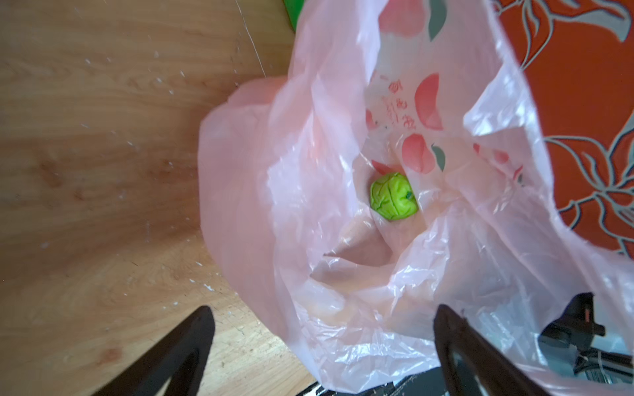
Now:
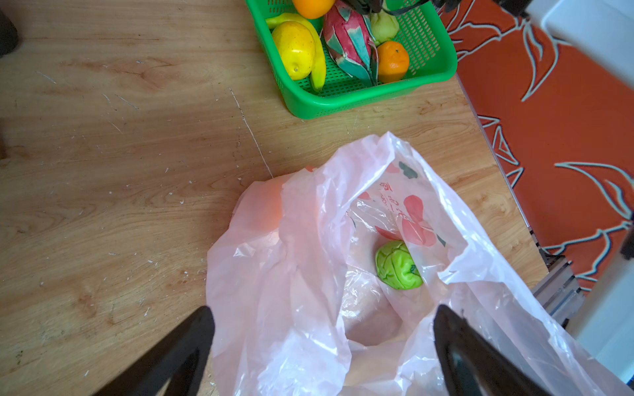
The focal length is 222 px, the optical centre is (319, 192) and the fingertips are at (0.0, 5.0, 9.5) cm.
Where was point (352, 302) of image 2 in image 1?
[344, 228]
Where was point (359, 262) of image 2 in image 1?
[353, 189]
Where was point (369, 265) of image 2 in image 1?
[364, 195]
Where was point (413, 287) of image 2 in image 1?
[407, 215]
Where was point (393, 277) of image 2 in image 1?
[388, 204]
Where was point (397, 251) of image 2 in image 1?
[394, 177]
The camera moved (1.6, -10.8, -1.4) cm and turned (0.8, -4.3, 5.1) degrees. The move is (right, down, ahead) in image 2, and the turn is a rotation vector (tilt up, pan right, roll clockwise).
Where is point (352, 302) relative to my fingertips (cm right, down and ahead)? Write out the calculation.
Same point in image 1: (344, 228)
Lens distortion: small
Corrected for the turn = (344, 228) rotated by (-0.8, 4.3, -5.1) degrees = (364, 228)
Parallax in y = 228 - 302 = -74 px
Pixels from centre = 228 - 192 = 36 px
Depth = (focal length * move down - pixels from centre * move ahead) / parallax = (222 * (-10.8) - 36 * (-1.4)) / (-74) = (-2397.6 - (-50.4)) / (-74) = -2347.2 / (-74) = 31.7 cm
Right of the camera ≈ 4.7 cm
Down from the camera ≈ 14.8 cm
Offset = (right, down, depth) - fingertips = (4.7, 14.8, 31.7) - (0.0, 5.0, 9.5) = (4.7, 9.8, 22.2) cm
If I closed now, would that point be between the fingertips? no
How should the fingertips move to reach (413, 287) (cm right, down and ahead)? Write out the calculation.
Same point in image 1: (407, 215)
Lens distortion: small
Corrected for the turn = (407, 215) rotated by (-0.8, 4.3, -5.1) degrees = (429, 210)
Parallax in y = 210 - 287 = -77 px
Pixels from centre = 210 - 192 = 18 px
Depth = (focal length * move down - pixels from centre * move ahead) / parallax = (222 * (-10.8) - 18 * (-1.4)) / (-77) = (-2397.6 - (-25.2)) / (-77) = -2372.4 / (-77) = 30.8 cm
Right of the camera ≈ 13.1 cm
Down from the camera ≈ 12.4 cm
Offset = (right, down, depth) - fingertips = (13.1, 12.4, 30.8) - (0.0, 5.0, 9.5) = (13.1, 7.4, 21.3) cm
If I closed now, would that point be between the fingertips? no
